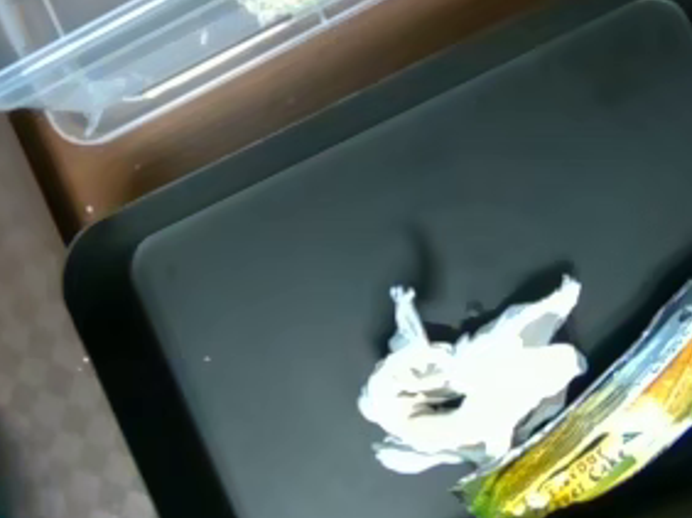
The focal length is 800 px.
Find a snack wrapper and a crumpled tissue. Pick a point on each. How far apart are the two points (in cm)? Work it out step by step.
Snack wrapper: pixel (636, 406), depth ≈ 28.7 cm
Crumpled tissue: pixel (467, 381), depth ≈ 29.9 cm
Offset across the image ≈ 6.0 cm
Depth offset = 29.9 − 28.7 = 1.2 cm
Distance = √(offset across the image² + depth offset²) = √(6.0² + 1.2²) = 6.1 cm
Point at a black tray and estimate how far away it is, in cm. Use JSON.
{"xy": [327, 222], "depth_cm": 32.2}
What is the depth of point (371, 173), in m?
0.321
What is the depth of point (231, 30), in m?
0.323
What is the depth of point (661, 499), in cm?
29.5
